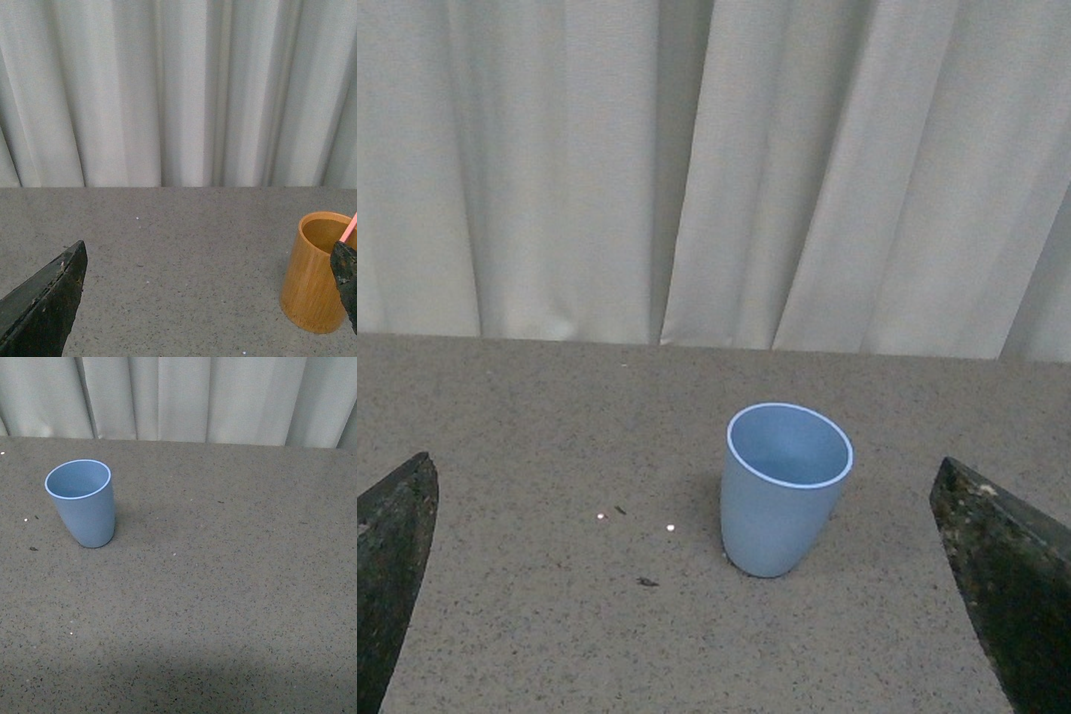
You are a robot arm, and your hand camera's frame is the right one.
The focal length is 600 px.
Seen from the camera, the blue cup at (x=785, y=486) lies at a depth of 0.34 metres.
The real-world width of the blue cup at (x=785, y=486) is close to 0.07 metres.
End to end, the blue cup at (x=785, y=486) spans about 0.12 metres.
